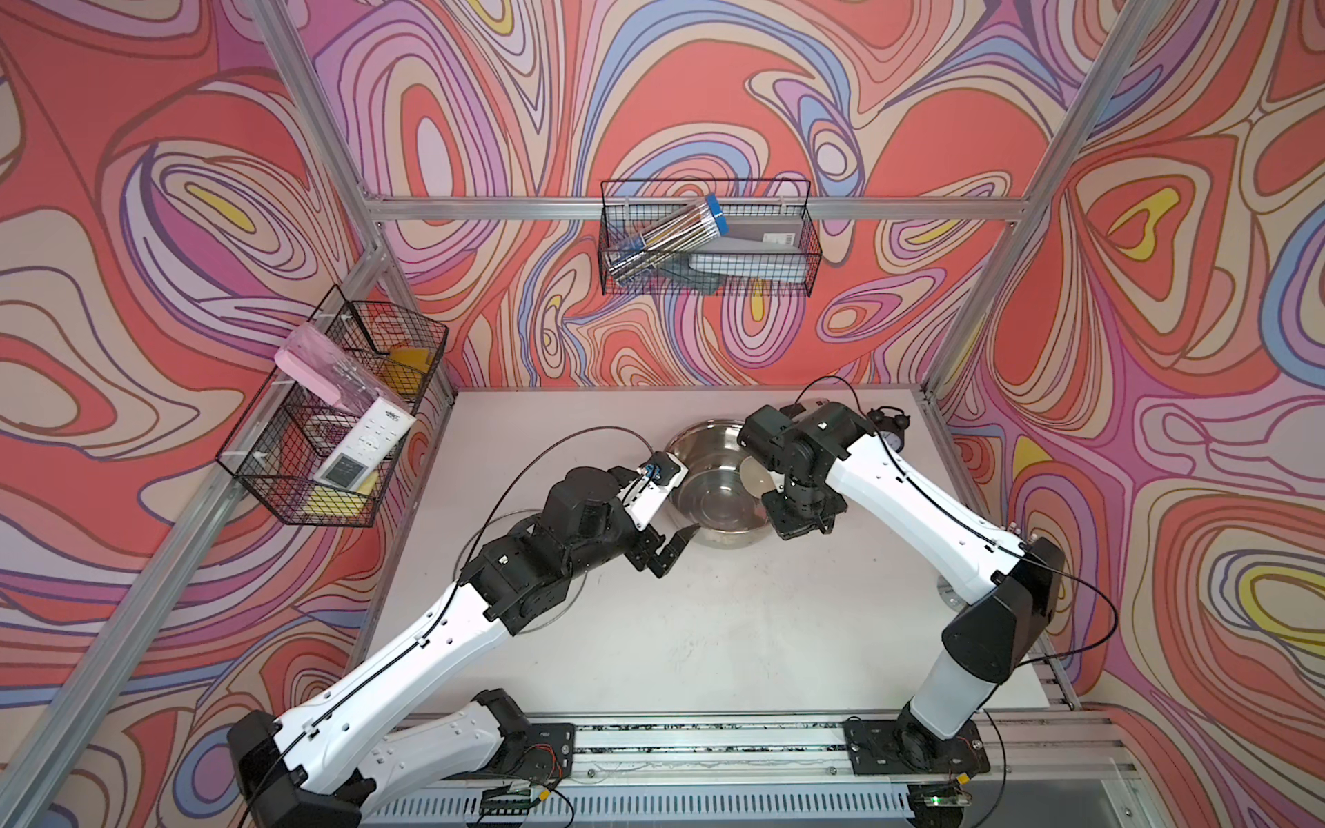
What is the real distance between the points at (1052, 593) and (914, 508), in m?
0.136
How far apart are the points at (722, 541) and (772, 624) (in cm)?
16.7
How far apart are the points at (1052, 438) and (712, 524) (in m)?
0.616
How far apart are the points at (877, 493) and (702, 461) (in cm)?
52.2
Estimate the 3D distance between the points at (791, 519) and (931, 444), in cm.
61.6
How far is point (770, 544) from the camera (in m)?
0.962
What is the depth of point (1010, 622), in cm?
42.3
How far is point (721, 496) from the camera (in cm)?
104.6
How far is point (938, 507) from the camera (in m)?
0.482
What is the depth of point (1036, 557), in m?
0.451
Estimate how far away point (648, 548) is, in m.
0.604
